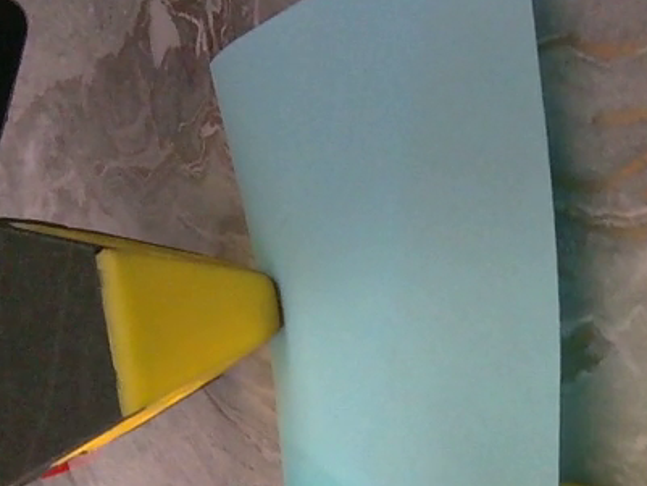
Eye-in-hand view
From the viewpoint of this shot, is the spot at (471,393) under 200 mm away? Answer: yep
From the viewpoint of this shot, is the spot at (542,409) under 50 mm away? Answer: nope
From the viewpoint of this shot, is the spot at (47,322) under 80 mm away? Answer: nope
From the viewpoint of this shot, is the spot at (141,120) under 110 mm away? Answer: nope
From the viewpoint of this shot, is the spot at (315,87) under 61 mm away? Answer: nope
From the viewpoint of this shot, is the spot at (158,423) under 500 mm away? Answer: yep
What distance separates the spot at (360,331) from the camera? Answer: 124 mm
